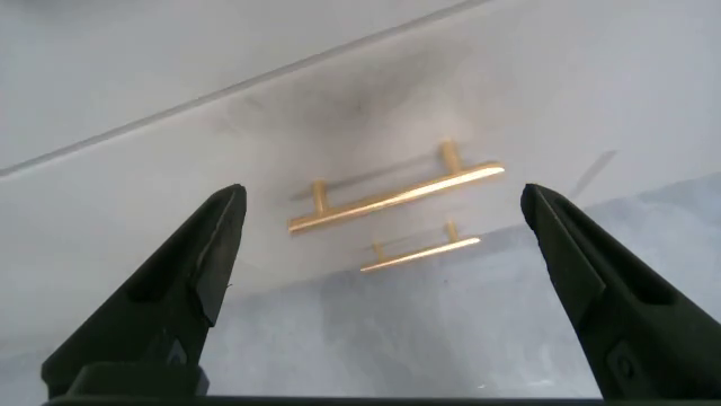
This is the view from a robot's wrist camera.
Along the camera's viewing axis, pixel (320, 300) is 729 millimeters out.
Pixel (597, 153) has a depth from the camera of 358 millimeters.
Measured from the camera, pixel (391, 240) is 458 millimeters away.
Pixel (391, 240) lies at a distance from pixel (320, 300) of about 329 millimeters.
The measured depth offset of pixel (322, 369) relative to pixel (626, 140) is 347 millimeters.
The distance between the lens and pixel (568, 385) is 613 millimeters.
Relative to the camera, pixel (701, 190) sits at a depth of 622 millimeters.
